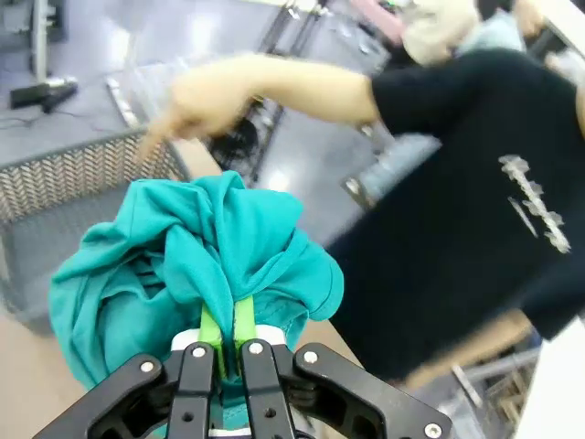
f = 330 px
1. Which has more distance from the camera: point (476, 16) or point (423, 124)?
Point (476, 16).
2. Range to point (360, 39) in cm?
397.6 centimetres.
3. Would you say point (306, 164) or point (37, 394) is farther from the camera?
Point (306, 164).
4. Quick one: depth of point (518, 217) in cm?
36.3 centimetres.
